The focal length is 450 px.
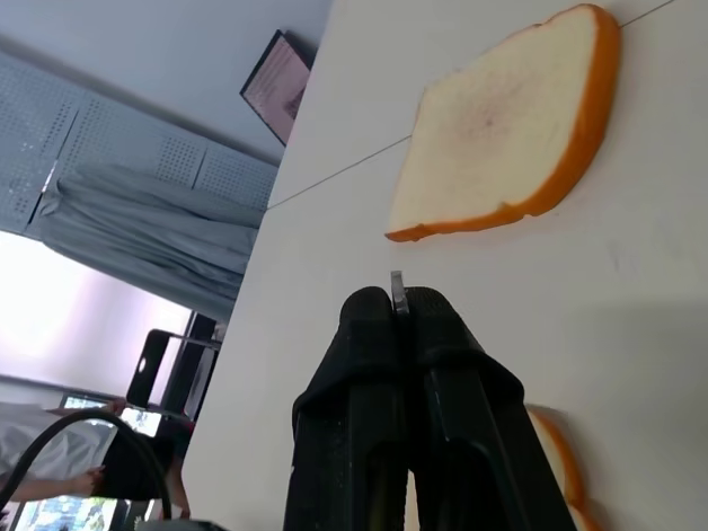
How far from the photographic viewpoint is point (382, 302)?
84 mm

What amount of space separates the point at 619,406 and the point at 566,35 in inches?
6.05

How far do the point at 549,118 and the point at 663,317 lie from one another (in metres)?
0.09

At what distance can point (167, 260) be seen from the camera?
1.37m

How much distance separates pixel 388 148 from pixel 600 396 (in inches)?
9.99

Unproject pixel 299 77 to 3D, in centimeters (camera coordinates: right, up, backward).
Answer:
(-11.7, 40.5, -95.0)

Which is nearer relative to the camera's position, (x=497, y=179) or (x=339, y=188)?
(x=497, y=179)

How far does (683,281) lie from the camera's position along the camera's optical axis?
0.431 feet

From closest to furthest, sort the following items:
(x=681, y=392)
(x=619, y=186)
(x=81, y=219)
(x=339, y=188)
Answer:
(x=681, y=392) < (x=619, y=186) < (x=339, y=188) < (x=81, y=219)

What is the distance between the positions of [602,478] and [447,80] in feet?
0.75

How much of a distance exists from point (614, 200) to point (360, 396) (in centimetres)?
14.2

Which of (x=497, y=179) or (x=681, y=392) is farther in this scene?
(x=497, y=179)

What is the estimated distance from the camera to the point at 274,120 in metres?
1.15

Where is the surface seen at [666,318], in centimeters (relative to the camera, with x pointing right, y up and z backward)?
(9.3, -1.6, -13.2)

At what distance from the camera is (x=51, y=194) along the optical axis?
1275 mm

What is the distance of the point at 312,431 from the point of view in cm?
6.3

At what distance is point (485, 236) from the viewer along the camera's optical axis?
0.707 feet

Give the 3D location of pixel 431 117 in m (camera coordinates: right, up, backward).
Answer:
(0.048, 0.092, -0.277)

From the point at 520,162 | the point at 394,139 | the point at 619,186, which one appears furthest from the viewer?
the point at 394,139

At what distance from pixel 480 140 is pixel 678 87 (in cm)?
8.5

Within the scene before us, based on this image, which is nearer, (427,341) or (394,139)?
(427,341)

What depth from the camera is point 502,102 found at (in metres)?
0.22

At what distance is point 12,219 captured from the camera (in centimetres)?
123.9
